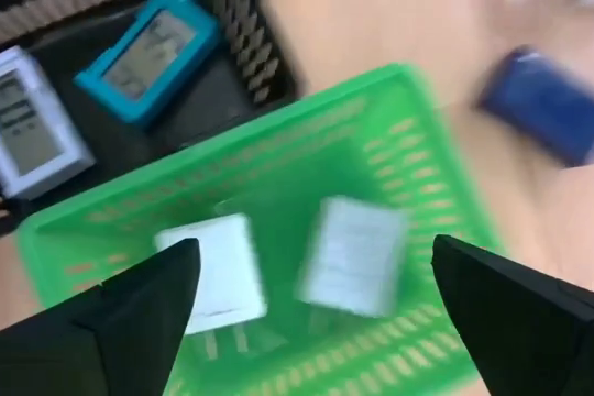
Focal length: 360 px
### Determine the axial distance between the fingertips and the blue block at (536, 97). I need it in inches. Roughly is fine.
Still 4 in.

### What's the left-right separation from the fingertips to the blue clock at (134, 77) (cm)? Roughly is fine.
My estimate is 9 cm to the left.

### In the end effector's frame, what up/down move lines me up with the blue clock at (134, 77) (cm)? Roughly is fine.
Go 5 cm up.

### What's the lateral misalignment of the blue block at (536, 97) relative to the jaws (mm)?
That's 113 mm to the right.

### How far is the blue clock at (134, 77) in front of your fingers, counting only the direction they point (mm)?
84 mm more.

